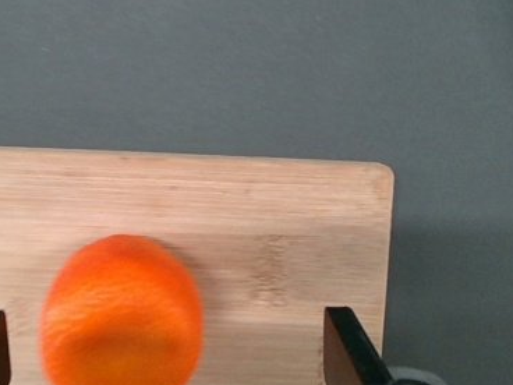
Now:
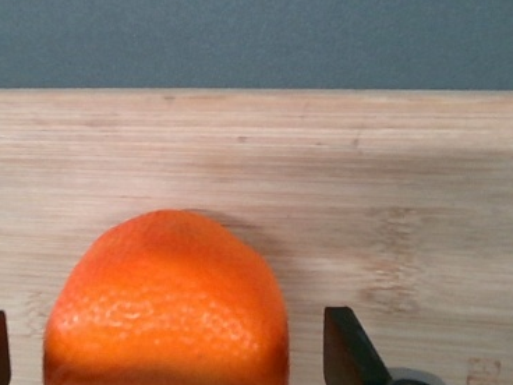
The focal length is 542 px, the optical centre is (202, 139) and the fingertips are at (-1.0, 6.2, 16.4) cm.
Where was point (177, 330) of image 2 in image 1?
[134, 305]
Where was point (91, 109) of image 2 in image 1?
[68, 164]
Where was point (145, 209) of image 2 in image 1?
[104, 235]
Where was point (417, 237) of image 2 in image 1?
[286, 255]
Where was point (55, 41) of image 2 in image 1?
[39, 114]
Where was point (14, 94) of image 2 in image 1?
[12, 151]
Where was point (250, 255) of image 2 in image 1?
[178, 266]
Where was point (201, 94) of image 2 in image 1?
[147, 156]
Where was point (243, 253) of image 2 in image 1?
[174, 263]
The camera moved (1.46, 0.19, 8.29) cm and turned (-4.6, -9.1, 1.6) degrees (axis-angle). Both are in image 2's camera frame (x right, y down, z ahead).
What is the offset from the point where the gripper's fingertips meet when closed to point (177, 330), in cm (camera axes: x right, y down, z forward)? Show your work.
Match in image 1: (134, 305)
Lens distortion: small
With the camera's turn undone = (134, 305) rotated by (4.6, 9.1, -1.6) degrees = (225, 258)
Disparity in y = 258 - 330 = -72 px
Pixels from centre = 258 - 139 = 119 px
Depth = (focal length * move down - pixels from centre * move ahead) / disparity = (542 * 0.19 - 119 * 8.29) / (-72) = (102.98 - 986.51) / (-72) = -883.53 / (-72) = 12.3 cm
Right of the camera = (x - centre x) * depth / focal length = (177 - 202) * 12.3 / 542 = -0.6 cm
Down from the camera = (y - centre y) * depth / focal length = (330 - 139) * 12.3 / 542 = 4.3 cm
From the fingertips = (right, down, depth) - fingertips = (-0.6, 4.3, 12.3) - (-1.0, 6.2, 16.4) = (0.4, -1.9, -4.1) cm
Between the fingers? no
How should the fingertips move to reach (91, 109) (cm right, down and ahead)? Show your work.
Match in image 1: (68, 164)
Lens distortion: small
With the camera's turn undone = (68, 164) rotated by (4.6, 9.1, -1.6) degrees = (157, 123)
Disparity in x = 157 - 91 = 66 px
Pixels from centre = 157 - 202 = -45 px
Depth = (focal length * move right - pixels from centre * move ahead) / disparity = (542 * 1.46 - (-45) * 8.29) / 66 = (791.32 - (-373.05)) / 66 = 1164.37 / 66 = 17.6 cm
Right of the camera = (x - centre x) * depth / focal length = (91 - 202) * 17.6 / 542 = -3.6 cm
Down from the camera = (y - centre y) * depth / focal length = (109 - 139) * 17.6 / 542 = -1.0 cm
From the fingertips = (right, down, depth) - fingertips = (-3.6, -1.0, 17.6) - (-1.0, 6.2, 16.4) = (-2.6, -7.2, 1.2) cm
Between the fingers? no
